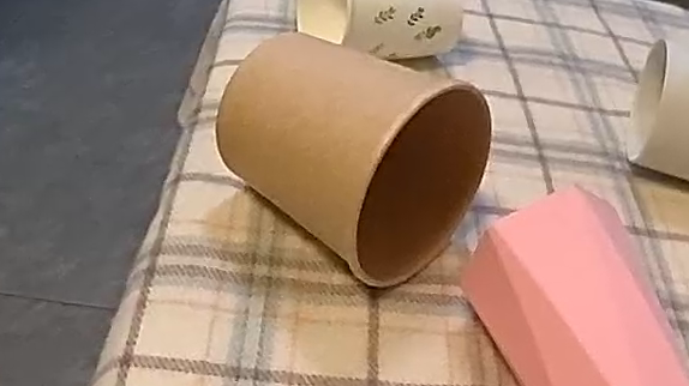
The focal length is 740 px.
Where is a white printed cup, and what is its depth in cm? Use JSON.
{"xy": [373, 5], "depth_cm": 38.2}
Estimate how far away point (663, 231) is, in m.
0.326
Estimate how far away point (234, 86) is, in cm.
30.7
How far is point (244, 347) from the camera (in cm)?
28.0
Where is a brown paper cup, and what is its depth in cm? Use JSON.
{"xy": [373, 151], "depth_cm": 25.0}
